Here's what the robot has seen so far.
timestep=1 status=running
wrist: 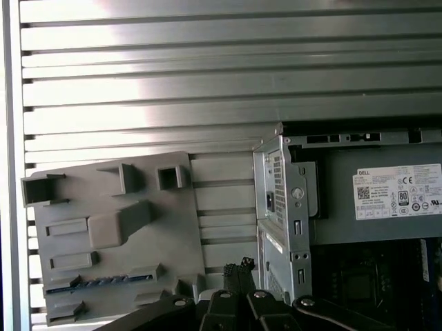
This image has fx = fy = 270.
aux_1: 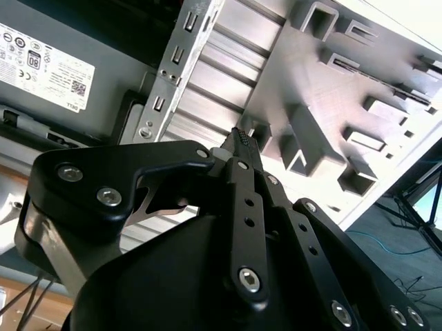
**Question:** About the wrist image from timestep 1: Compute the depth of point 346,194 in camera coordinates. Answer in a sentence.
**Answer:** The z-distance from the camera to point 346,194 is 22.6 cm.

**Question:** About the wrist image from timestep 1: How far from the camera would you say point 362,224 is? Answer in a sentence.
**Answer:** Seen from the camera, point 362,224 lies at a depth of 22.6 cm.

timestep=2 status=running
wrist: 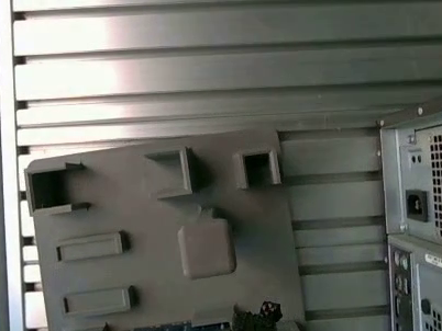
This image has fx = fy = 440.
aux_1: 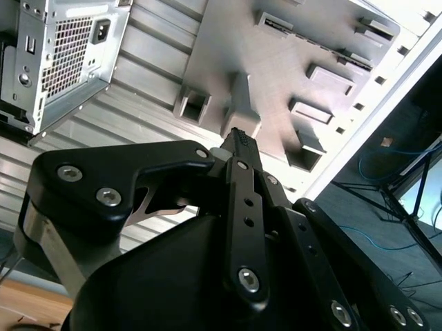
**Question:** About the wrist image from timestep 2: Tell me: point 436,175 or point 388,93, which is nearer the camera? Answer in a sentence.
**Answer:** Looking at point 436,175 and point 388,93, the camera sits closer to point 436,175.

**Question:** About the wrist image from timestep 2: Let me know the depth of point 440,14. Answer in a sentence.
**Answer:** In camera coordinates, point 440,14 has a depth of 38.6 cm.

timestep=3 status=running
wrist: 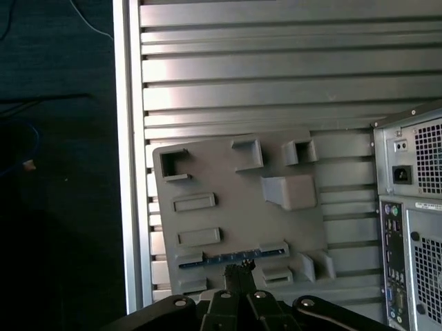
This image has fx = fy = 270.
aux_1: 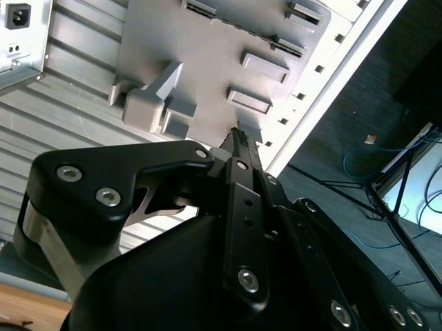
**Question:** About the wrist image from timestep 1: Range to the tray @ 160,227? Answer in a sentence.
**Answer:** The range from the camera to the tray @ 160,227 is 37.1 cm.

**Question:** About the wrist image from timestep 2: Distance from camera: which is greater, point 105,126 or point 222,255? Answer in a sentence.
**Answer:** For point 105,126 versus point 222,255, the deeper object is point 105,126.

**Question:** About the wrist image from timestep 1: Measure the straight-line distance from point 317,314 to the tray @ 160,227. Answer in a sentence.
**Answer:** A straight line from point 317,314 to the tray @ 160,227 would be 29.5 cm long.

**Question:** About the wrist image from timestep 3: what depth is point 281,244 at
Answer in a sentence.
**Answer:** The distance between the lens and point 281,244 is 35.1 cm.

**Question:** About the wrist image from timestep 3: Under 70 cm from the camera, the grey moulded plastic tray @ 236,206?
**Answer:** yes

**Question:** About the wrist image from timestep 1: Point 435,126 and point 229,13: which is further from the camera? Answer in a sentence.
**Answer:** Between point 435,126 and point 229,13, the object deeper in the scene is point 229,13.

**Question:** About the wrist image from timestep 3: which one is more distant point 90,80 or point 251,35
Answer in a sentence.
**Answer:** Of point 90,80 and point 251,35, the more remote from the camera is point 90,80.

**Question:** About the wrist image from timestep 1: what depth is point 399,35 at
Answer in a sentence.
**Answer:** Point 399,35 lies at roughly 39.0 cm from the camera.

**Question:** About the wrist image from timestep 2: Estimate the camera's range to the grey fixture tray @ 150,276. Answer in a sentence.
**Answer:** The distance from the camera to the grey fixture tray @ 150,276 comes out to 37.2 cm.

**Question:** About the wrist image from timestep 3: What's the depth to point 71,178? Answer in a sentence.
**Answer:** The camera is separated from point 71,178 by 119.9 cm.

